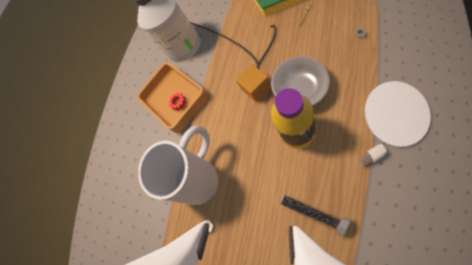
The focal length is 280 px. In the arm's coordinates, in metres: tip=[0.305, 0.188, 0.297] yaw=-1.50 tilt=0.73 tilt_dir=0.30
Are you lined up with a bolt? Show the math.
Bolt: pixel (312, 213)
Going straight down, the gripper lands at: (293, 223)
Offset right in the picture ≈ 0.026 m
Offset up in the picture ≈ 0.012 m
Picture right, in the arm's axes = (cos(yaw), sin(yaw)) = (cos(-1.50), sin(-1.50)) = (0.071, -0.997)
Picture up, in the arm's axes = (-sin(yaw), cos(yaw)) = (0.997, 0.071)
Move = offset right × picture right + offset up × picture up = 0.026 × (0.071, -0.997) + 0.012 × (0.997, 0.071) = (0.014, -0.025) m
Goal = tip + move = (0.305, 0.188) + (0.014, -0.025) = (0.319, 0.163) m
Distance to move = √(0.014² + (-0.025)²) = 0.029 m
Lined up (within 0.02 m)? 0.029 ≥ 0.02, so no
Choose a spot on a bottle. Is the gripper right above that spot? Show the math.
Bottle: pixel (293, 118)
Going straight down, the gripper lands at: (293, 223)
Offset right in the picture ≈ 0.009 m
Offset up in the picture ≈ 0.112 m
Picture right, in the arm's axes = (cos(yaw), sin(yaw)) = (cos(-1.50), sin(-1.50)) = (0.071, -0.997)
Picture up, in the arm's axes = (-sin(yaw), cos(yaw)) = (0.997, 0.071)
Move = offset right × picture right + offset up × picture up = 0.009 × (0.071, -0.997) + 0.112 × (0.997, 0.071) = (0.112, -0.001) m
Goal = tip + move = (0.305, 0.188) + (0.112, -0.001) = (0.417, 0.187) m
Distance to move = √(0.112² + (-0.001)²) = 0.112 m
Lined up (within 0.02 m)? 0.112 ≥ 0.02, so no
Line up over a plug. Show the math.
Plug: pixel (374, 155)
Going straight down, the gripper lands at: (293, 223)
Offset right in the picture ≈ 0.107 m
Offset up in the picture ≈ 0.086 m
Picture right, in the arm's axes = (cos(yaw), sin(yaw)) = (cos(-1.50), sin(-1.50)) = (0.071, -0.997)
Picture up, in the arm's axes = (-sin(yaw), cos(yaw)) = (0.997, 0.071)
Move = offset right × picture right + offset up × picture up = 0.107 × (0.071, -0.997) + 0.086 × (0.997, 0.071) = (0.093, -0.101) m
Goal = tip + move = (0.305, 0.188) + (0.093, -0.101) = (0.398, 0.087) m
Distance to move = √(0.093² + (-0.101)²) = 0.137 m
Lined up before moving (within 0.02 m)? 0.137 ≥ 0.02, so no
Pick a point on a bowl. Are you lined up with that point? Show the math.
Bowl: pixel (301, 77)
Going straight down, the gripper lands at: (293, 223)
Offset right in the picture ≈ 0.013 m
Offset up in the picture ≈ 0.209 m
Picture right, in the arm's axes = (cos(yaw), sin(yaw)) = (cos(-1.50), sin(-1.50)) = (0.071, -0.997)
Picture up, in the arm's axes = (-sin(yaw), cos(yaw)) = (0.997, 0.071)
Move = offset right × picture right + offset up × picture up = 0.013 × (0.071, -0.997) + 0.209 × (0.997, 0.071) = (0.209, 0.002) m
Goal = tip + move = (0.305, 0.188) + (0.209, 0.002) = (0.514, 0.190) m
Distance to move = √(0.209² + 0.002²) = 0.209 m
Lined up (within 0.02 m)? 0.209 ≥ 0.02, so no
